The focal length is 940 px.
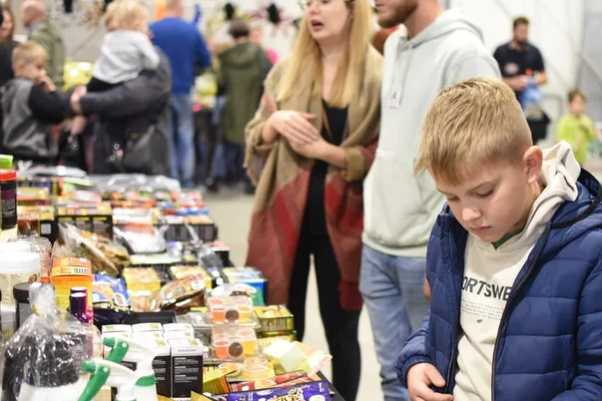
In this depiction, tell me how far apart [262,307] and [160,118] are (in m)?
3.69

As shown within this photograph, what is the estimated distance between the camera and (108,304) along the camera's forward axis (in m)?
2.42

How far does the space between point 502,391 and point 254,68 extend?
26.4 feet

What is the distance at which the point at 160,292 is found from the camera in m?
2.65

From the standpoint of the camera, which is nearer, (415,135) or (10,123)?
(415,135)

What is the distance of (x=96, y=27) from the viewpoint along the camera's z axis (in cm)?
1174

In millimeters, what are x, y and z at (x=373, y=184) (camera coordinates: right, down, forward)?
(239, -53, 3086)

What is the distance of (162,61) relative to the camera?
239 inches

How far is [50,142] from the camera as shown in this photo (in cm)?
602

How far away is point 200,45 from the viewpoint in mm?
9299

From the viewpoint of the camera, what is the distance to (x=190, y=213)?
398cm

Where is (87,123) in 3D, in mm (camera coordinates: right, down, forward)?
(-1382, -498, 6210)

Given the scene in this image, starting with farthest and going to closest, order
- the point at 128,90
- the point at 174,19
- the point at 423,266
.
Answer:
the point at 174,19, the point at 128,90, the point at 423,266

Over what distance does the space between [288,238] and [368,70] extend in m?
0.67

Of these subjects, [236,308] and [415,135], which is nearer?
[236,308]

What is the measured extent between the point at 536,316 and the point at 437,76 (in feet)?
4.61

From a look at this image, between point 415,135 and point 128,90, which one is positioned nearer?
point 415,135

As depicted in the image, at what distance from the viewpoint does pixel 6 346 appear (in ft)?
4.68

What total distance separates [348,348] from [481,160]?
1.93 m

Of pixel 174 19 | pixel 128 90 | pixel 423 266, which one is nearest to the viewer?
pixel 423 266

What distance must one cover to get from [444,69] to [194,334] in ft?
4.00

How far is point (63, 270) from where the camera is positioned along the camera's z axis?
7.40 ft

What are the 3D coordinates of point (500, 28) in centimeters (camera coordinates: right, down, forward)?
(299, -257, 1417)
